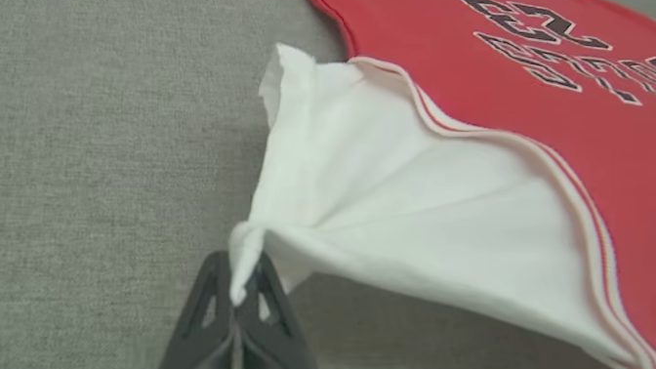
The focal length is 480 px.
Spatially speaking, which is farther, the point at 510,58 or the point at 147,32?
the point at 510,58

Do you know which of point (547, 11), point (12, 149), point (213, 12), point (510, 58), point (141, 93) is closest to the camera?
point (12, 149)

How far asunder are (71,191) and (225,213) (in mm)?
55

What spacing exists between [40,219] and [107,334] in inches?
1.88

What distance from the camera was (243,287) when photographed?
8.6 cm

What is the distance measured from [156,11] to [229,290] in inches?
7.97

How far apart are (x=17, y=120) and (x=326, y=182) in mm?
120

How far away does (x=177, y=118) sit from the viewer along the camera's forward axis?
0.193 m

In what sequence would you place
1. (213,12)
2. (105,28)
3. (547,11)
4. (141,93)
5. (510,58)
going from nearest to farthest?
(141,93), (105,28), (213,12), (510,58), (547,11)

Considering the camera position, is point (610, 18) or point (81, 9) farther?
point (610, 18)

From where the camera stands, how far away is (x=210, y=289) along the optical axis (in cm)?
8.7

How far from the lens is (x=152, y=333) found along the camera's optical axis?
134mm

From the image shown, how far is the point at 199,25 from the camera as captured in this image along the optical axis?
0.243m

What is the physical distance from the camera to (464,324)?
0.177 m

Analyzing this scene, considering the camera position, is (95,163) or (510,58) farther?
(510,58)

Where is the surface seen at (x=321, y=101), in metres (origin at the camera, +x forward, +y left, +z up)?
(0.178, 0.003, 0.030)

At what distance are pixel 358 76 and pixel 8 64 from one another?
14.7 centimetres

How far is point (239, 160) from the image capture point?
0.620ft

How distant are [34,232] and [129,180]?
3.9cm

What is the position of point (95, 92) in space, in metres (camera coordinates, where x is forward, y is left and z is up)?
(0.188, 0.096, 0.040)

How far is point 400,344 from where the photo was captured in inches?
6.42

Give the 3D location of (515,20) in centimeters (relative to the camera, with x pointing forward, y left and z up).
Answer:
(37.1, -12.4, 11.1)

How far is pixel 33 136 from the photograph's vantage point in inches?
6.41
